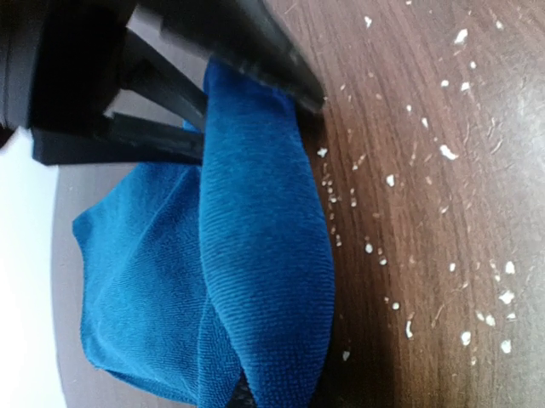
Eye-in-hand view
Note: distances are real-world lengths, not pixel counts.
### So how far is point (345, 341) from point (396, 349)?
1.8 centimeters

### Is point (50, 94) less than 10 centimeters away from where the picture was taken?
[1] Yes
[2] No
[1]

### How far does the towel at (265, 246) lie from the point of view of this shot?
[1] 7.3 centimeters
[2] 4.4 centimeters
[1]

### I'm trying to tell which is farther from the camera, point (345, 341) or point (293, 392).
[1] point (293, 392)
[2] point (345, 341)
[2]

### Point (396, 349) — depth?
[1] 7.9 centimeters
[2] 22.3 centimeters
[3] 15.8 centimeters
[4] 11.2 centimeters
[1]

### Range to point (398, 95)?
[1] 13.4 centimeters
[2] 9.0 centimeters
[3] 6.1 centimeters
[2]

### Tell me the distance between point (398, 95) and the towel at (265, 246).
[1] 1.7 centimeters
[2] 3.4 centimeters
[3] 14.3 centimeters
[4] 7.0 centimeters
[4]

